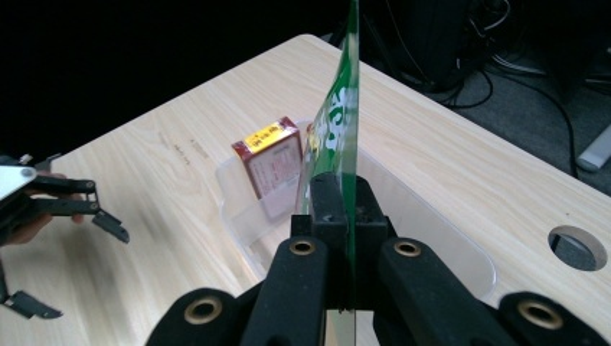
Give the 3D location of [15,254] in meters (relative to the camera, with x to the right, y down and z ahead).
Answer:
(-0.356, 0.100, 0.382)

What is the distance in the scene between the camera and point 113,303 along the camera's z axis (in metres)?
0.33

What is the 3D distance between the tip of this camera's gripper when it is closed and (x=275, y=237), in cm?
25.7

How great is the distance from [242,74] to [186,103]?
0.11 metres

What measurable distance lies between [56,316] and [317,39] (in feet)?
1.86

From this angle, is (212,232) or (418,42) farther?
(418,42)

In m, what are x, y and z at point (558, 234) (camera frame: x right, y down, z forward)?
(0.277, 0.067, 0.340)

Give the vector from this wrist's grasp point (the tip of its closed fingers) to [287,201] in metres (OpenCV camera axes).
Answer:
(-0.028, 0.025, 0.233)

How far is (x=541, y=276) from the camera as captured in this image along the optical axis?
11.95 inches

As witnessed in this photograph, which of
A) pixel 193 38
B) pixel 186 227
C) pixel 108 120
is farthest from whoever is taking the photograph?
pixel 193 38

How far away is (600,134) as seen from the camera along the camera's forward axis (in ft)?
3.90

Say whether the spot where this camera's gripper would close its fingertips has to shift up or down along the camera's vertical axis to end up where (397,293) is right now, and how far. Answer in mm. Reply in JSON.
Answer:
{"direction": "down", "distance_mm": 17}

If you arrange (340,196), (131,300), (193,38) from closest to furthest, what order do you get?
(340,196) → (131,300) → (193,38)

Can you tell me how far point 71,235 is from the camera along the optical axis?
0.39 meters

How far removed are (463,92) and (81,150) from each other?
4.959 feet

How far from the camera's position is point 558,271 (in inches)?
11.98

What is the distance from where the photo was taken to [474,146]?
0.41 m

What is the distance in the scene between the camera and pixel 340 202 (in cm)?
8.7

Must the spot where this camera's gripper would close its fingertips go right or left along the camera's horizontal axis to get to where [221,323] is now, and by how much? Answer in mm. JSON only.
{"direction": "left", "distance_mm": 23}

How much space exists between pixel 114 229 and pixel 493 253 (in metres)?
0.39

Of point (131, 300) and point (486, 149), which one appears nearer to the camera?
point (131, 300)

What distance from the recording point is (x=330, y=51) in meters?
0.58

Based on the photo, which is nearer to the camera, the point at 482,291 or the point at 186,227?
the point at 482,291

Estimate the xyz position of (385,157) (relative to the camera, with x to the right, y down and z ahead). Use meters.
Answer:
(0.106, -0.020, 0.414)

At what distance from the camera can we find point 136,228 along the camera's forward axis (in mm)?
386

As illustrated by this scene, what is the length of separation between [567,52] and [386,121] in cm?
126.4

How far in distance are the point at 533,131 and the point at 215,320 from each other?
156.7 centimetres
